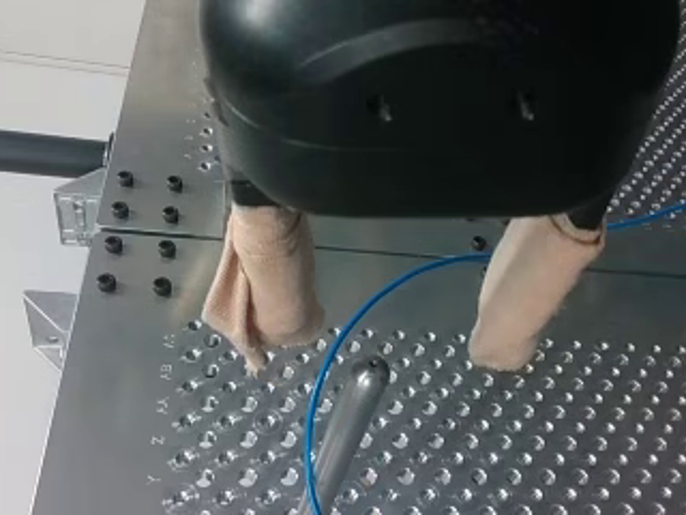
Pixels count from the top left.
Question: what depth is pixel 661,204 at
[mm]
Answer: 549 millimeters

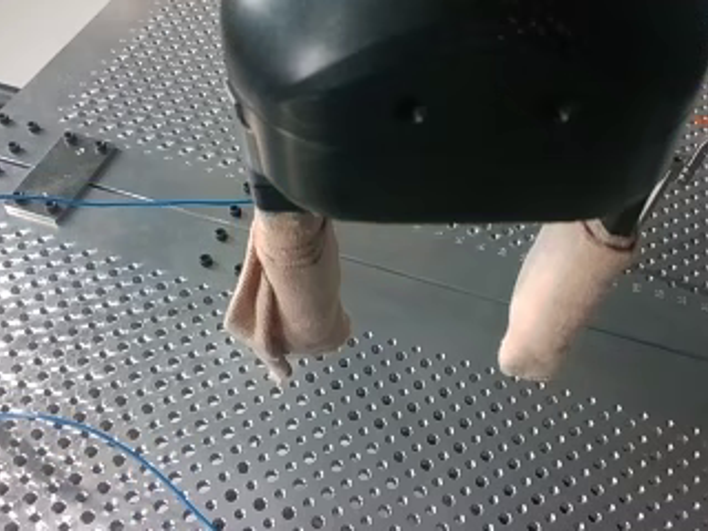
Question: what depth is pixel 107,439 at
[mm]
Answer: 442 millimeters

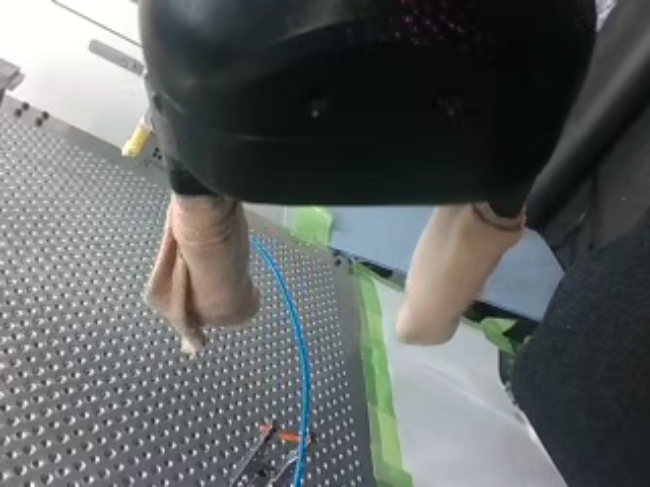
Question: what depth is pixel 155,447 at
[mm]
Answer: 526 millimeters

